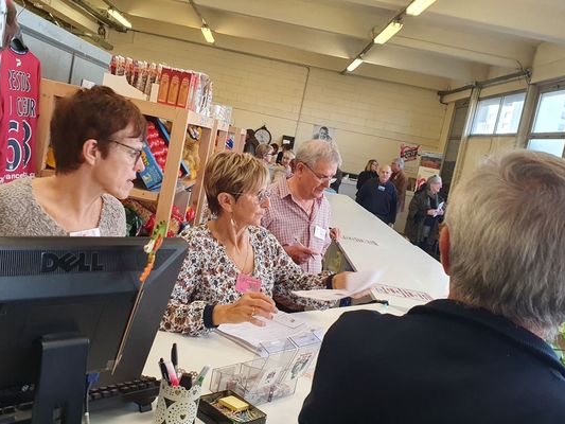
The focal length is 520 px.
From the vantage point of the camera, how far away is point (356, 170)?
13.2 m

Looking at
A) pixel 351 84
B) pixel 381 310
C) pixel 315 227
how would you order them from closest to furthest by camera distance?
pixel 381 310, pixel 315 227, pixel 351 84

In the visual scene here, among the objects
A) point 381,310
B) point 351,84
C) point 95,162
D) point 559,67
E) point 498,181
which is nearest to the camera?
point 498,181

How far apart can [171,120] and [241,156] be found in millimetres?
833

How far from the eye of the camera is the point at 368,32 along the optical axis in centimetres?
922

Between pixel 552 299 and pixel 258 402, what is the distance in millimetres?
871

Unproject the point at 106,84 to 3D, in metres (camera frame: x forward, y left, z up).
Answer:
(2.97, 1.01, 0.73)

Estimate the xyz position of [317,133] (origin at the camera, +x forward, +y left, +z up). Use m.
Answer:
(13.05, -0.88, 2.00)

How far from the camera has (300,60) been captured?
1290 centimetres

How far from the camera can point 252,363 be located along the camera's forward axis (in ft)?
4.66

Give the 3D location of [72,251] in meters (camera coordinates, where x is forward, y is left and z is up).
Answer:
(0.93, 0.38, -0.07)

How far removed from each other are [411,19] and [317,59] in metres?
4.56

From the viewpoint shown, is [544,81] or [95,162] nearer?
[95,162]

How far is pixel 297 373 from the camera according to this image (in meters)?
1.57

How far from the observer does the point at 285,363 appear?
59.1 inches

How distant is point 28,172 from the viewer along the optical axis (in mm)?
2792

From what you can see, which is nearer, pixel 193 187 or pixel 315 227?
pixel 315 227

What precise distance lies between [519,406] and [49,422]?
2.66 feet

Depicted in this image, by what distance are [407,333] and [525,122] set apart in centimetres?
900

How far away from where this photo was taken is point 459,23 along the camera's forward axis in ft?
23.8

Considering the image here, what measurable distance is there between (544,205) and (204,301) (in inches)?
51.8

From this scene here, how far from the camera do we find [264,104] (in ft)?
42.8

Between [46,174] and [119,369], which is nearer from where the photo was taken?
[119,369]
